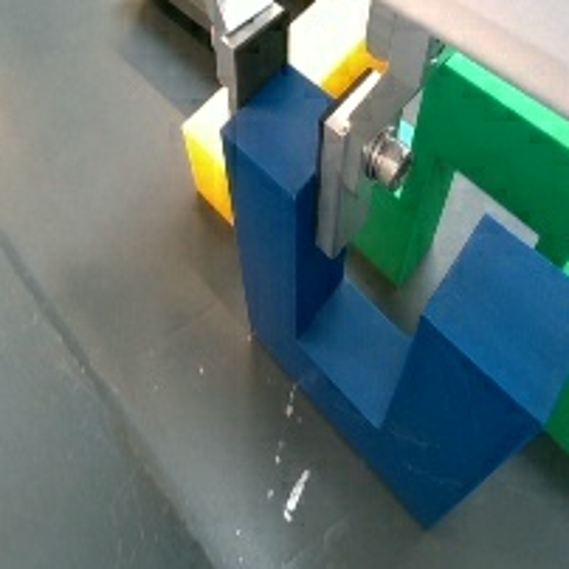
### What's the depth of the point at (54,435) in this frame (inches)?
It's about 6.7 in away.

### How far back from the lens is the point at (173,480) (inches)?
It's about 7.5 in away.

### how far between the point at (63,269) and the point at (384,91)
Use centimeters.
I'd say 19.5 cm.

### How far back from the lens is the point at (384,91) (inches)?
Close to 4.3 in.

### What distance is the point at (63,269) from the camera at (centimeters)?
23.6 cm from the camera.

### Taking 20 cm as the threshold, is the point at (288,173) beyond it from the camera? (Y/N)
N

